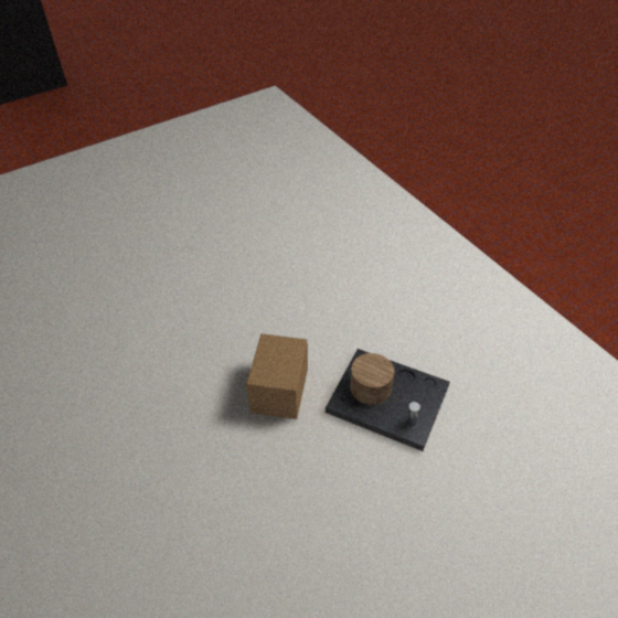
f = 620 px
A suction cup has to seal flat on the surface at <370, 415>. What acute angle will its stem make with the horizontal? 90°.
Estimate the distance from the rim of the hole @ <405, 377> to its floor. 0.4 cm.
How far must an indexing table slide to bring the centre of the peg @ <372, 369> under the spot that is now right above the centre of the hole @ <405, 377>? 4.3 cm.
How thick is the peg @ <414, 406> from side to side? 1.1 cm.
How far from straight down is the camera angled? 42°.
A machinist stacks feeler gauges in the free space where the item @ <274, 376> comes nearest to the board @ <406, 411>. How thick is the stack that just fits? 2.9 cm.
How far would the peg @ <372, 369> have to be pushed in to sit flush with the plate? 3.3 cm.
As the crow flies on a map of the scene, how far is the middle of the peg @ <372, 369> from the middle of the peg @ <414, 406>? 6.2 cm.
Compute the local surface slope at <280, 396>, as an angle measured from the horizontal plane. 90°.
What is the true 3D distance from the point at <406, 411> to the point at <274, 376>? 15.3 cm.
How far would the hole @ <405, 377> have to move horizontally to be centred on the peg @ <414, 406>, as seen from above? 6.0 cm.
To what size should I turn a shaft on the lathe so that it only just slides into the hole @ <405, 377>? 2.3 cm.
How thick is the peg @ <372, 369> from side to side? 4.7 cm.
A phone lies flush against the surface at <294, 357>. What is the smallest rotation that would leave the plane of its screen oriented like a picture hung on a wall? 90°.
